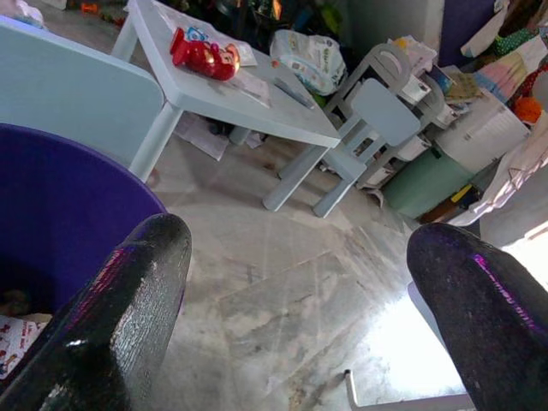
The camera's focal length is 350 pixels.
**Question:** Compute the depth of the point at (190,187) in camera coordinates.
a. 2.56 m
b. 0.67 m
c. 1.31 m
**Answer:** c.

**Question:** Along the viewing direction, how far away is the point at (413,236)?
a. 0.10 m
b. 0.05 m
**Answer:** a.

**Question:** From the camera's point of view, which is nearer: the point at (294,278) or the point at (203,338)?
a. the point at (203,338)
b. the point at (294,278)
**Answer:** a.

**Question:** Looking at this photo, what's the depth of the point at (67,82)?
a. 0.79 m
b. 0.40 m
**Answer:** b.

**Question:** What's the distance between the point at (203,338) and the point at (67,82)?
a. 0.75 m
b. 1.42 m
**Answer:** a.

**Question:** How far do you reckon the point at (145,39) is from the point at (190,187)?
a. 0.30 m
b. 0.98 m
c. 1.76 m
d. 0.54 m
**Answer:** d.

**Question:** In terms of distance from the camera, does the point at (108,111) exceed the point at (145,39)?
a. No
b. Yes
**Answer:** a.

